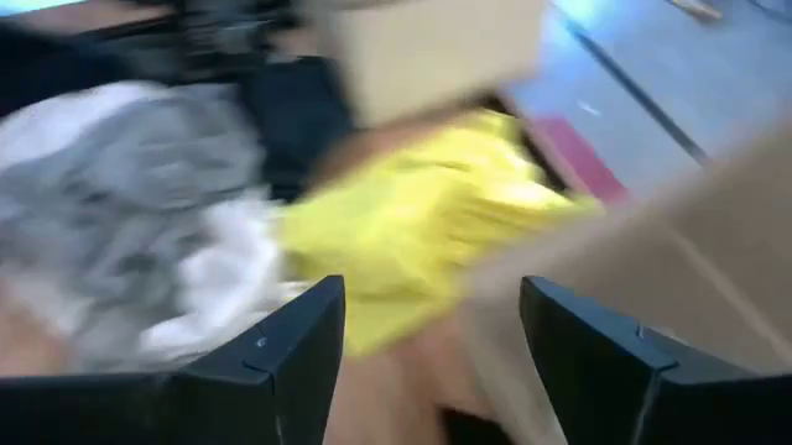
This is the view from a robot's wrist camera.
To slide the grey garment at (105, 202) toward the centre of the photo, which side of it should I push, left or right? left
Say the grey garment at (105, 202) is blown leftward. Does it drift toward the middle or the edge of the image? the edge
